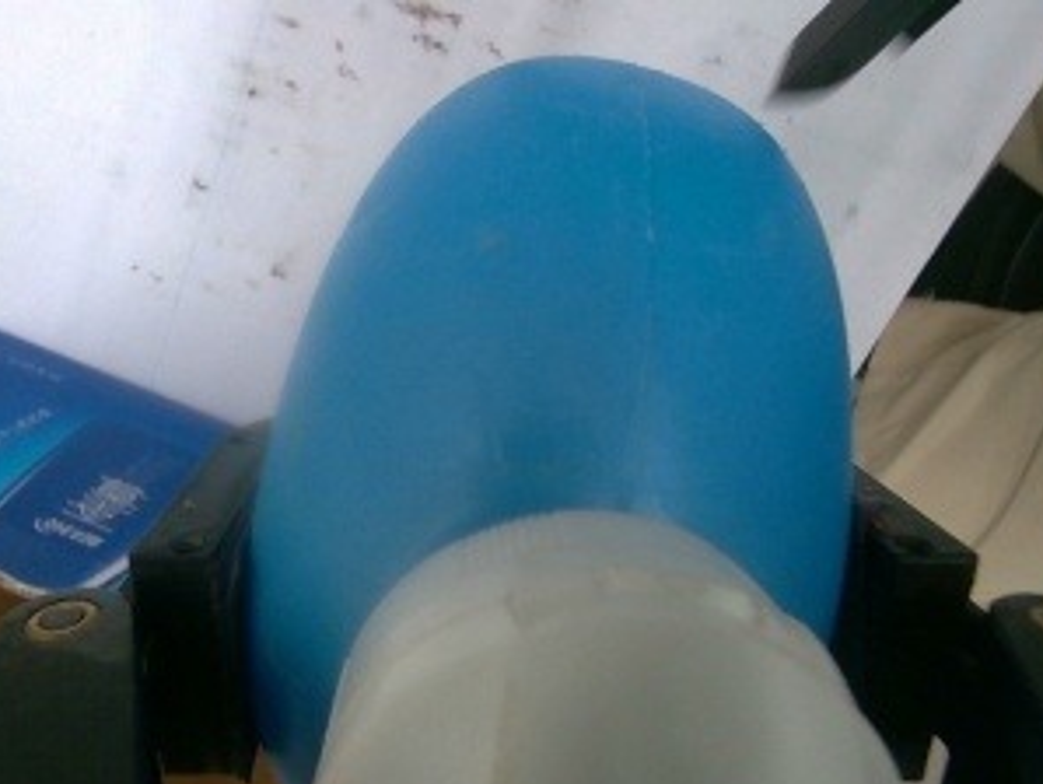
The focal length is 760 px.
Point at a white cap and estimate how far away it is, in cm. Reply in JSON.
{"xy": [589, 694], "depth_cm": 5.2}
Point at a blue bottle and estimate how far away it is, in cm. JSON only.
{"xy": [575, 341], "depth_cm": 7.2}
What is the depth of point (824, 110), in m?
0.31
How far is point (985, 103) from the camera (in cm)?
30.5
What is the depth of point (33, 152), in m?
0.34
